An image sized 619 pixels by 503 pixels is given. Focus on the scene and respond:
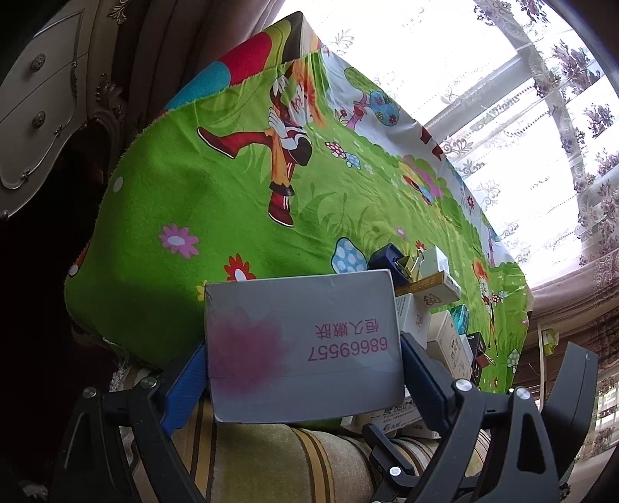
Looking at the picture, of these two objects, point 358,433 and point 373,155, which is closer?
point 358,433

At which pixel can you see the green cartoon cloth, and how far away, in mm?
(201, 201), 137 mm

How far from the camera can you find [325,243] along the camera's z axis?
22.2 centimetres

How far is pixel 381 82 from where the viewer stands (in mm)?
472

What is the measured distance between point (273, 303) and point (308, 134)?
0.271 meters

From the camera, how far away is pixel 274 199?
0.211 m

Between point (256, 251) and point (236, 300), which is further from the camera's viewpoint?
point (256, 251)

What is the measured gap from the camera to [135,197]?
10.7cm

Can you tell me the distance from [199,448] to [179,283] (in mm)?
90

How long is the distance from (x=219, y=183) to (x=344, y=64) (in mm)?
487

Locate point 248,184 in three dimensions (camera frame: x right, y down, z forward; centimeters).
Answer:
(-4.6, -6.8, 18.2)

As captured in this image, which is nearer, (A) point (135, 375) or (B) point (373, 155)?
(A) point (135, 375)

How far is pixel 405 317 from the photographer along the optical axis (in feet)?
0.606

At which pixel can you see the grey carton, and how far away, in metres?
[302, 344], 0.096 metres

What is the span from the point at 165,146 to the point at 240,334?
4.87 inches

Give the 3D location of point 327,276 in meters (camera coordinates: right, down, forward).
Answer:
(0.010, 0.004, 0.104)

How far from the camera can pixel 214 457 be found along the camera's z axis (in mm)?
85

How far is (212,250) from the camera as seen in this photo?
0.448 feet

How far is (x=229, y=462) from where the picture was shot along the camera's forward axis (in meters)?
0.086
